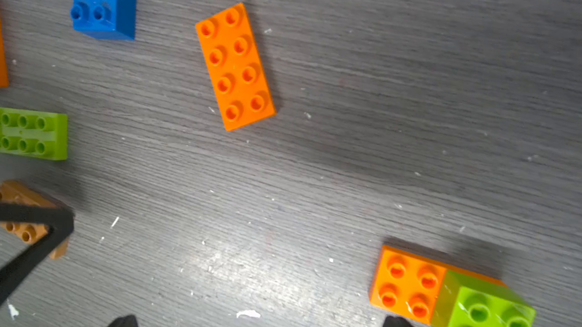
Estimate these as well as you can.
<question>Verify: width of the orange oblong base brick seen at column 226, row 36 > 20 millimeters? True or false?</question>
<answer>True</answer>
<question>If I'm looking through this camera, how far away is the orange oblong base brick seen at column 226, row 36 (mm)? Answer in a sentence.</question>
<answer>The depth of the orange oblong base brick seen at column 226, row 36 is 174 millimeters.</answer>
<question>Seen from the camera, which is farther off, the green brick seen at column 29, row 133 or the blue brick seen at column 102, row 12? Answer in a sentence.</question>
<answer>From the camera's viewpoint, the farther of the green brick seen at column 29, row 133 and the blue brick seen at column 102, row 12 is the green brick.</answer>
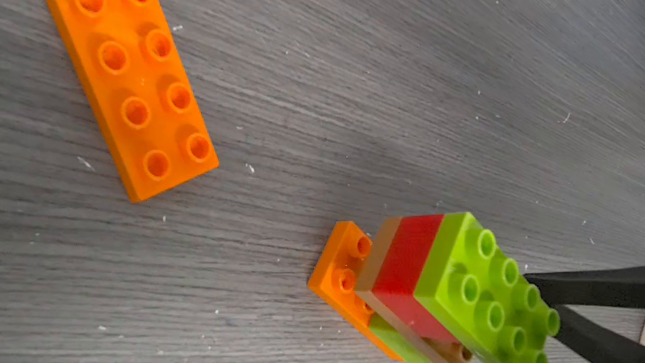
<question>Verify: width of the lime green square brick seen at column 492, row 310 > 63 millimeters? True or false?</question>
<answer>False</answer>
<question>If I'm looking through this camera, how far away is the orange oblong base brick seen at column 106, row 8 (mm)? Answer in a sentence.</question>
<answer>The depth of the orange oblong base brick seen at column 106, row 8 is 143 millimeters.</answer>
